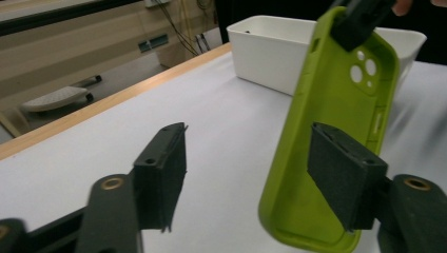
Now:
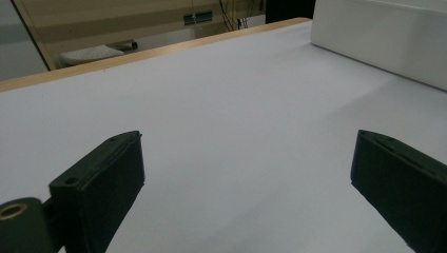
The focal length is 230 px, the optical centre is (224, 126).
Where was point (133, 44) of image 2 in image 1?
[97, 78]
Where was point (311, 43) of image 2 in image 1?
[237, 77]
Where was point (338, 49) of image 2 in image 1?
[260, 81]
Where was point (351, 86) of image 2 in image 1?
[267, 129]
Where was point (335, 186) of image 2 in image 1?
out of view
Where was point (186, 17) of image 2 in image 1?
[140, 45]
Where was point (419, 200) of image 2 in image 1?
on the gripper
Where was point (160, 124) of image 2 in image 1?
hidden
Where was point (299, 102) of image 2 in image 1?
[211, 162]
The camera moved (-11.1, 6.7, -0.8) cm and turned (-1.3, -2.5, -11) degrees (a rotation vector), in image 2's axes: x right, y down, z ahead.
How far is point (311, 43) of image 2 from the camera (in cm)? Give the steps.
Same point in image 1: (237, 77)
Lens distortion: small
Corrected for the turn = (237, 77) rotated by (1.3, 2.5, 11) degrees = (257, 76)
Shift in x = 257 − 311 = -54 px
Pixels from centre = 257 − 224 = 33 px
Depth = (focal length × move right − pixels from centre × move ahead) ÷ shift = (230 × (-11.1) − 33 × (-0.8)) ÷ (-54) = (-2553 − (-26.4)) ÷ (-54) = -2526.6 ÷ (-54) = 46.8 cm
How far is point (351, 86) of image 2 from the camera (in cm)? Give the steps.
Same point in image 1: (267, 129)
Lens distortion: small
Corrected for the turn = (267, 129) rotated by (1.3, 2.5, 11) degrees = (277, 133)
Shift in x = 277 − 351 = -74 px
Pixels from centre = 277 − 224 = 53 px
Depth = (focal length × move right − pixels from centre × move ahead) ÷ shift = (230 × (-11.1) − 53 × (-0.8)) ÷ (-74) = (-2553 − (-42.4)) ÷ (-74) = -2510.6 ÷ (-74) = 33.9 cm
